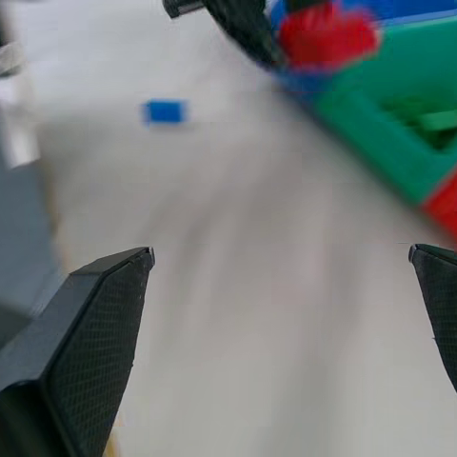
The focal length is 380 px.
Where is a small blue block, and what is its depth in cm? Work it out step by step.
Pixel: (160, 111)
Edge pixels: (145, 111), (186, 111)
Apparent size = 186 - 145 = 41 px
Actual size ≈ 3.3 cm
Distance = focal length * actual size / apparent size = 380 * 3.3 / 41 = 30.6 cm
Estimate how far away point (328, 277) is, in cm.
21.5
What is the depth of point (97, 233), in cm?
23.2
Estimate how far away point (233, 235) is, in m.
0.23
